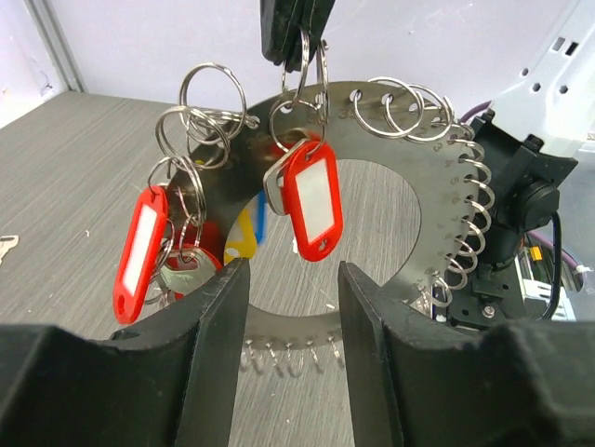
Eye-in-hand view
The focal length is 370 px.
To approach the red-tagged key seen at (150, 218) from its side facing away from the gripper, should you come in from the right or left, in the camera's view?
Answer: Left.
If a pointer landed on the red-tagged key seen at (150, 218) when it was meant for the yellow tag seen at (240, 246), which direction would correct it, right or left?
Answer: Right.
